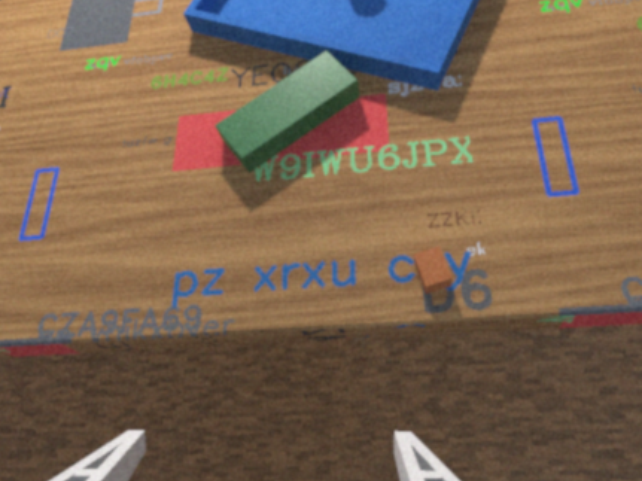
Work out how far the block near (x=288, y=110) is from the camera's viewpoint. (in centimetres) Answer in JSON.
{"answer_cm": 44.3}

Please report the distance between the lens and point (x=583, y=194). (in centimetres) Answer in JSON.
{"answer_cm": 39.6}

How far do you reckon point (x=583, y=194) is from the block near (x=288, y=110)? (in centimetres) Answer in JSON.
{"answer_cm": 22.0}

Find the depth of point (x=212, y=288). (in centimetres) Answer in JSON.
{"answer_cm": 41.1}

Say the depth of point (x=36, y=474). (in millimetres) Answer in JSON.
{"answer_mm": 1267}

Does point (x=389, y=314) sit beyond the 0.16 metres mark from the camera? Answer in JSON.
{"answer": true}

